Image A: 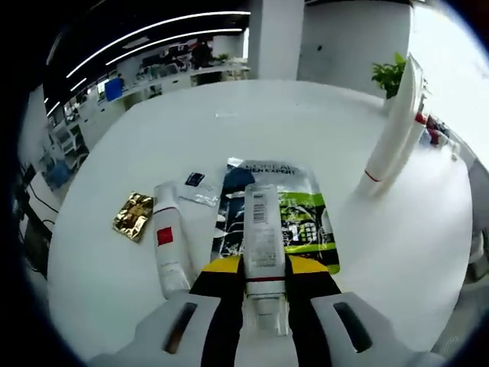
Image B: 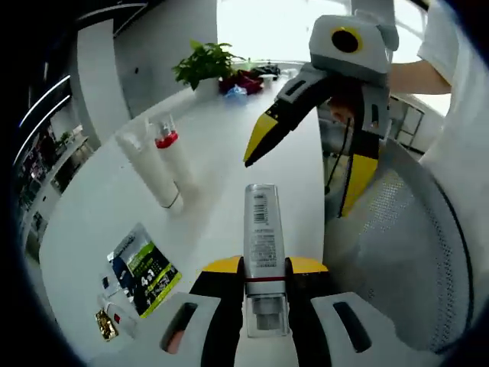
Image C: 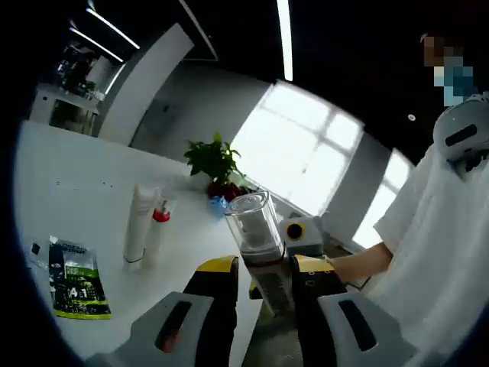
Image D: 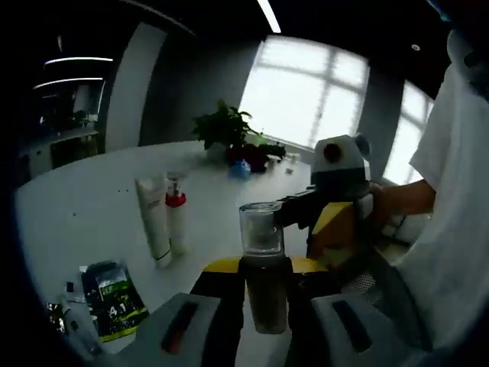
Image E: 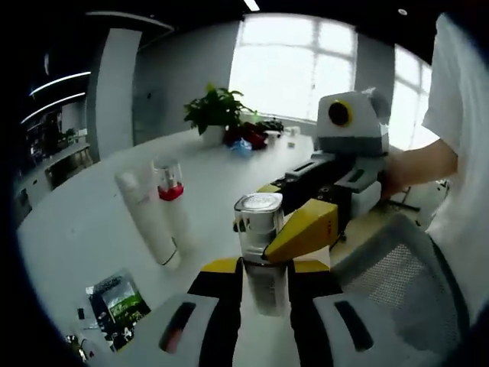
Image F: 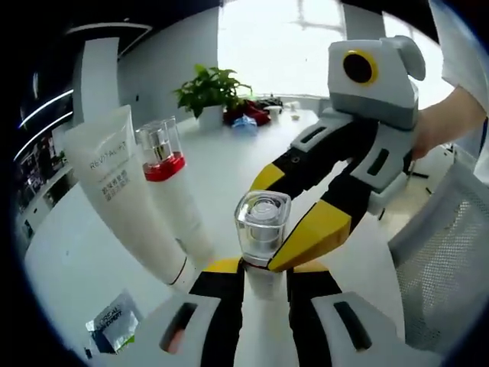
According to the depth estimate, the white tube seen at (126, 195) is 79 millimeters from the camera.
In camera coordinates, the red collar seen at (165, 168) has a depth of 119 millimeters.
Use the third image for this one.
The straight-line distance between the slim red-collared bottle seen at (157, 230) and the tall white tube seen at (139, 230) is 46 millimeters.
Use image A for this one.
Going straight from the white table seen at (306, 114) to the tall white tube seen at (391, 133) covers 292 millimeters.
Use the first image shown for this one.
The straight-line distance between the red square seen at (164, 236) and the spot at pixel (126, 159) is 247 millimeters.
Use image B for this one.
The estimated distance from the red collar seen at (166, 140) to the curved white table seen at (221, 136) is 254 millimeters.
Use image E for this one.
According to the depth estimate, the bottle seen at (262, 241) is 91 millimeters from the camera.
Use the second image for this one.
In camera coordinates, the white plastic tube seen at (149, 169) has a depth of 189 millimeters.
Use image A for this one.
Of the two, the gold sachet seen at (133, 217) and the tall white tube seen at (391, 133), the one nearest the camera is the tall white tube.
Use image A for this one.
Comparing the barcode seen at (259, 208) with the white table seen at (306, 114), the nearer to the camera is the barcode.
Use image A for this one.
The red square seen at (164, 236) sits 114 millimeters from the camera.
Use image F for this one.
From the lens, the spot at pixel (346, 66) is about 80 millimeters away.
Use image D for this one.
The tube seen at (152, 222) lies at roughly 197 millimeters from the camera.
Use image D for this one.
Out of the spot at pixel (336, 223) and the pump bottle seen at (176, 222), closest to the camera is the spot at pixel (336, 223).
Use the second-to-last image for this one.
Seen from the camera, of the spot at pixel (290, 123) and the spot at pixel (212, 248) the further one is the spot at pixel (290, 123).
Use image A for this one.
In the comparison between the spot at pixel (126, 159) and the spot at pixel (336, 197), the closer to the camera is the spot at pixel (336, 197).
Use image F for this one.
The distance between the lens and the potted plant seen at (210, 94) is 611 millimeters.
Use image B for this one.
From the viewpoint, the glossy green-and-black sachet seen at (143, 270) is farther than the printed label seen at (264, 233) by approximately 82 millimeters.
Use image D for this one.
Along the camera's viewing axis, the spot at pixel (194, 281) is 243 millimeters out.
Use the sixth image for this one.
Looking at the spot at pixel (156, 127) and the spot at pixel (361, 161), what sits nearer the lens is the spot at pixel (361, 161).
